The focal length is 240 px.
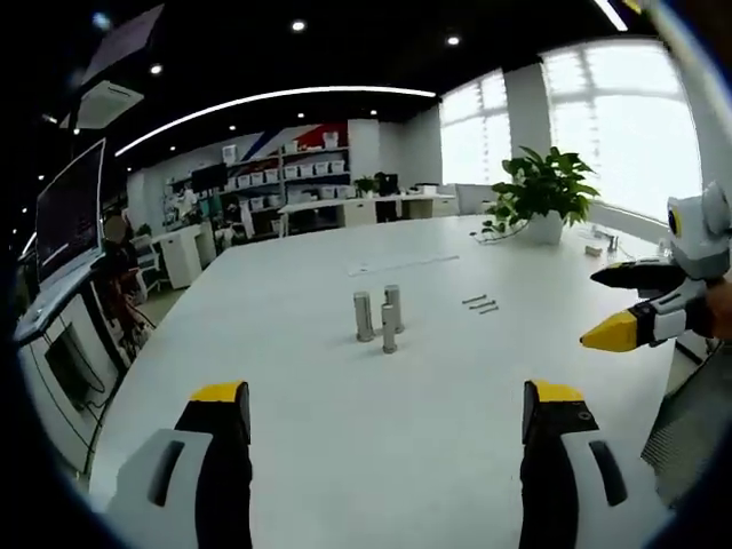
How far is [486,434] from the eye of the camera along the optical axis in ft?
0.55

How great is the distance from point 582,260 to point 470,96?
4.00 m

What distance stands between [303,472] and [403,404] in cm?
11.6

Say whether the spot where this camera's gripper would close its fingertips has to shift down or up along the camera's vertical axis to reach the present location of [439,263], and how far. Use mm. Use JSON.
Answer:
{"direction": "up", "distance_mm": 96}

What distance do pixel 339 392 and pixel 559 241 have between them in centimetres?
96.1

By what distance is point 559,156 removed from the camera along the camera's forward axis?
578 millimetres

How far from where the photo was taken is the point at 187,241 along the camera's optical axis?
2.52 m

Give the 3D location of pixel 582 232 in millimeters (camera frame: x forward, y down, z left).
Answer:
(949, -249, -1089)

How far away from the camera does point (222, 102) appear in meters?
2.62

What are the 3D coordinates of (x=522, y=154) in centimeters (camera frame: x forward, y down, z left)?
(236.9, -155.8, -177.7)

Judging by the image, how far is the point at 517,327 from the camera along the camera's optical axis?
310 mm

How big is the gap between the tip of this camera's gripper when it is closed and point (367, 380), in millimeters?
143

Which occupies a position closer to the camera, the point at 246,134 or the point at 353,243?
the point at 353,243

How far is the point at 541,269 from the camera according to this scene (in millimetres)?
511

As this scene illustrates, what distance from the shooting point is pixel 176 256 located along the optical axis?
238.7 cm

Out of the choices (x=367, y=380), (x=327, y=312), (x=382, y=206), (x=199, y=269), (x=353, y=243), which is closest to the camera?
(x=367, y=380)

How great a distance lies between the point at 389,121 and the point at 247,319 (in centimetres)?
640.3

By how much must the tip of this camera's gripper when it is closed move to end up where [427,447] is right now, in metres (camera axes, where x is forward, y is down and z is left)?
(0.049, 0.083, -0.036)

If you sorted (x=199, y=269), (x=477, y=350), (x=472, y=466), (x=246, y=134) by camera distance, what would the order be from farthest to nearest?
1. (x=246, y=134)
2. (x=199, y=269)
3. (x=477, y=350)
4. (x=472, y=466)

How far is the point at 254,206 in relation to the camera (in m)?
4.71

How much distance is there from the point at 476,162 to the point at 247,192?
4.67 m

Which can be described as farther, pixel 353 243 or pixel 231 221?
pixel 231 221

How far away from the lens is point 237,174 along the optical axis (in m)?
4.37

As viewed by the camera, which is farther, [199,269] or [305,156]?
[305,156]

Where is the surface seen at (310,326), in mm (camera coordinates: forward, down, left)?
(354, 72, 106)

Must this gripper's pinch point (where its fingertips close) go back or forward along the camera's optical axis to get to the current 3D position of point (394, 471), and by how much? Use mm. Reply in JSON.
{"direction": "forward", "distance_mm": 30}

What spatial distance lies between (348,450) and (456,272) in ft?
1.43
